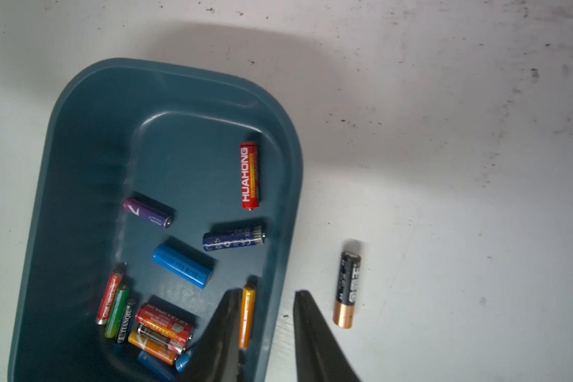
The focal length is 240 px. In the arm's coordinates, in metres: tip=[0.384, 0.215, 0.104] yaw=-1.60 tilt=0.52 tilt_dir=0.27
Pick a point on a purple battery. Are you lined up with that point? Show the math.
Purple battery: pixel (133, 206)
Going straight down, the gripper lands at: (273, 269)
Gap right in the picture ~ -0.126 m
Gap up in the picture ~ 0.022 m
Picture right, in the arm's axes = (cos(yaw), sin(yaw)) = (cos(-1.60), sin(-1.60)) = (-0.029, -1.000)
Picture up, in the arm's axes = (-sin(yaw), cos(yaw)) = (1.000, -0.029)
Move = gap right * picture right + gap up * picture up = -0.126 * (-0.029, -1.000) + 0.022 * (1.000, -0.029) = (0.026, 0.125) m
Target = tip + move = (0.384, 0.215) + (0.026, 0.125) = (0.410, 0.340) m
Length of the move = sqrt(0.026**2 + 0.125**2) = 0.128 m
Lined up (within 0.02 m)? 0.128 >= 0.02, so no
